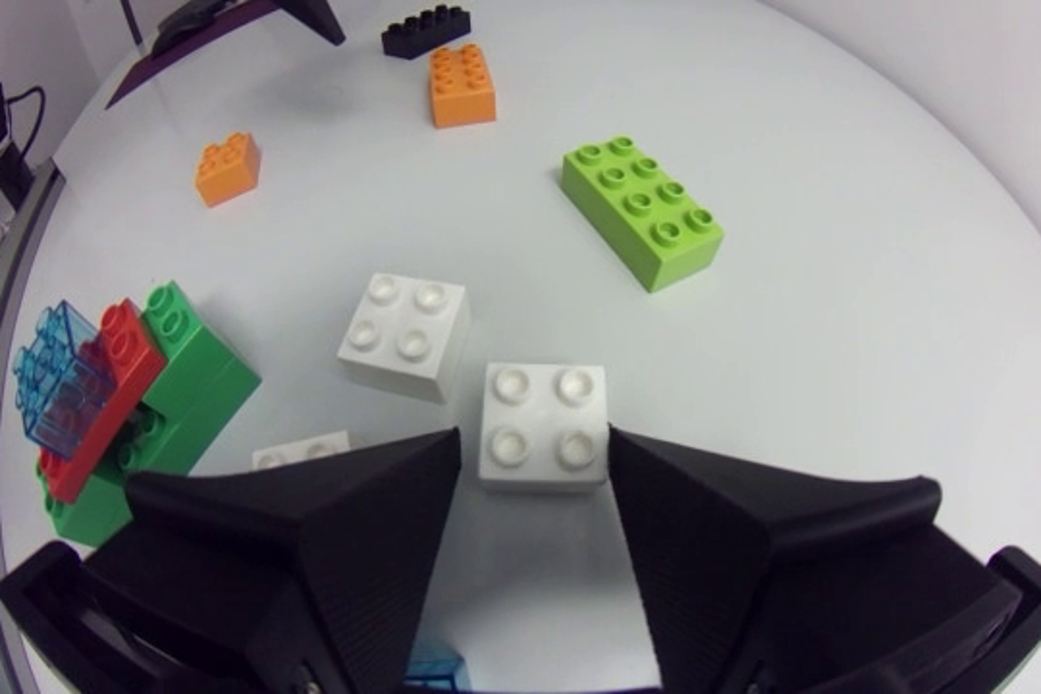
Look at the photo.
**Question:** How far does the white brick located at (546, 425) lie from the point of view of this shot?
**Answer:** Maybe 4.2in.

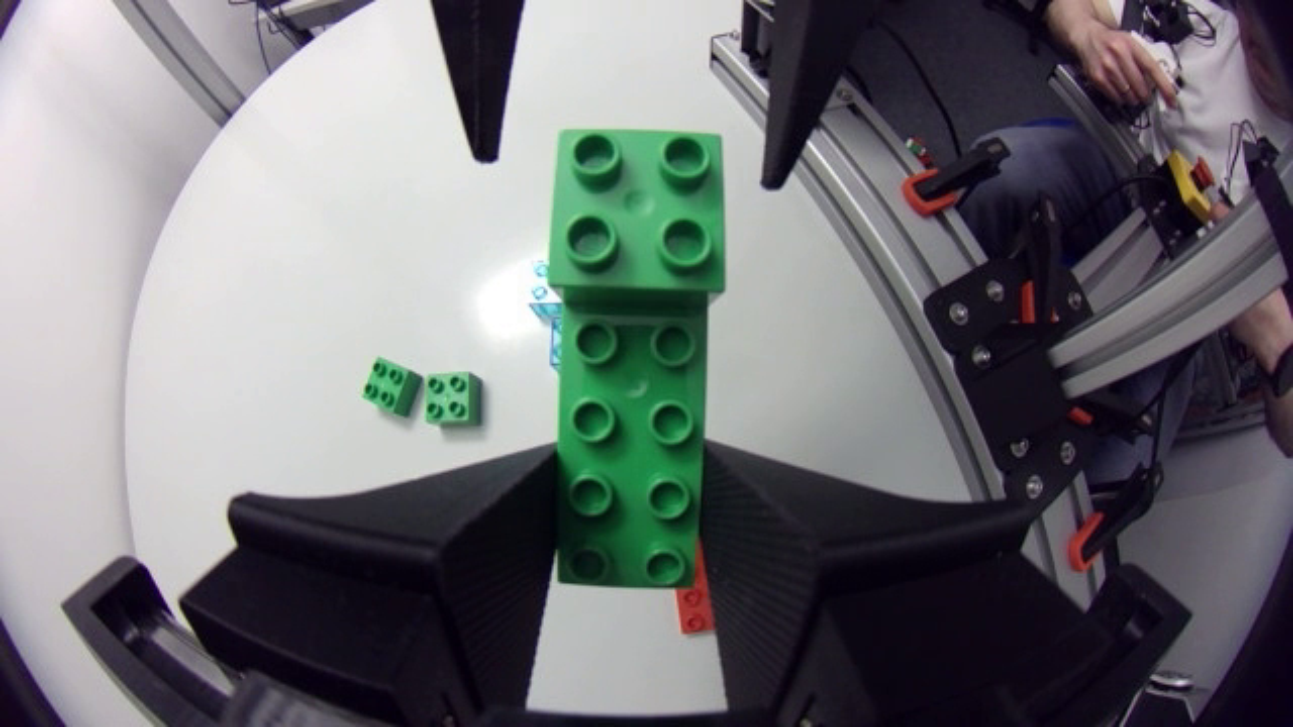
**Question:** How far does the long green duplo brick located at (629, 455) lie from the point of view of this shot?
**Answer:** Maybe 3.6in.

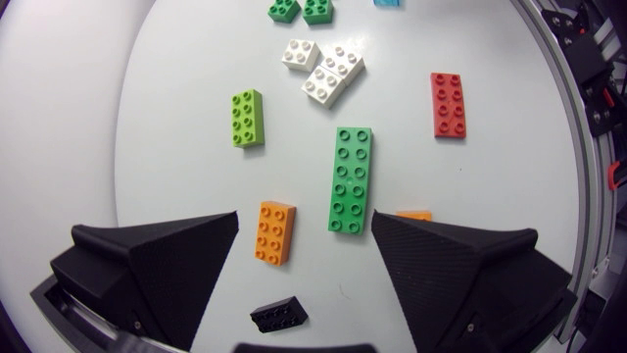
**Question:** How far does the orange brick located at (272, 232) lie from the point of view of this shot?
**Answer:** Maybe 8.3in.

